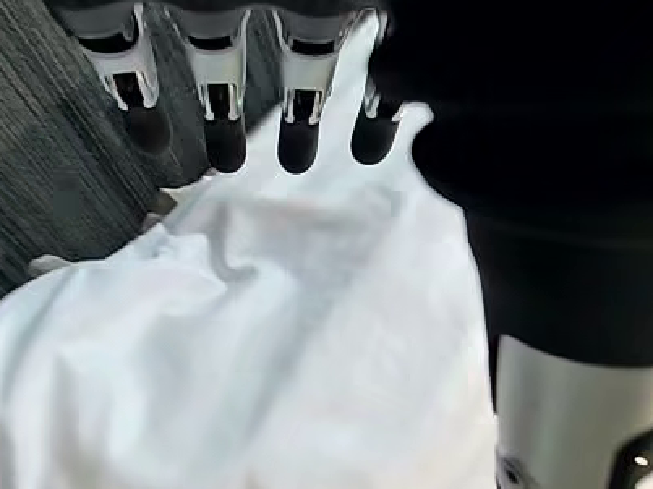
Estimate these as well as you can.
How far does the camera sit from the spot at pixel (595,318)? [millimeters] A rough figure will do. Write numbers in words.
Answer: Fifty-nine millimetres
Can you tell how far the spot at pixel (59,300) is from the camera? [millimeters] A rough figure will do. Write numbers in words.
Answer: Two hundred thirty-seven millimetres
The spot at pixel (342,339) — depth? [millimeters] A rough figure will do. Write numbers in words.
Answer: Two hundred thirty-four millimetres
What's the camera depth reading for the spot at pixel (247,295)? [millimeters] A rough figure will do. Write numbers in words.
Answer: Two hundred forty-nine millimetres
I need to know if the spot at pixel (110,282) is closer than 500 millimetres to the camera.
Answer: Yes
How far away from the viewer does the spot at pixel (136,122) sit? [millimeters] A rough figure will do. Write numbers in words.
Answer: One hundred fifty-nine millimetres
